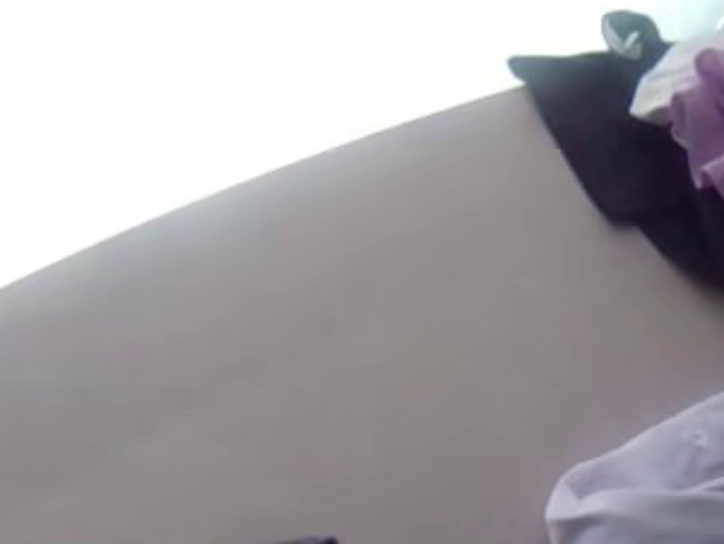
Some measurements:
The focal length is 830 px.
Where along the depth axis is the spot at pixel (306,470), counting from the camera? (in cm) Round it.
41 centimeters.
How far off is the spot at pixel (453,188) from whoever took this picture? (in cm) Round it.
55 centimeters.
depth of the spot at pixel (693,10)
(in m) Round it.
0.98 meters.
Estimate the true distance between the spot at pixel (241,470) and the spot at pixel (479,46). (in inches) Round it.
20 inches.
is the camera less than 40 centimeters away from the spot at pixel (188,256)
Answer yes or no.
No.
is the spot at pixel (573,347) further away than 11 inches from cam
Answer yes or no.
Yes.
